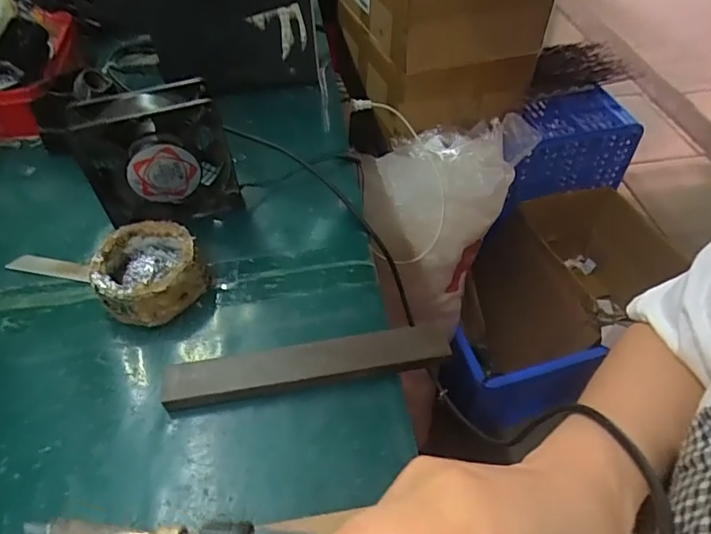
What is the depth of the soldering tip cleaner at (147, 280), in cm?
42.9
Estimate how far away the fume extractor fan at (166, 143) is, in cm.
46.2
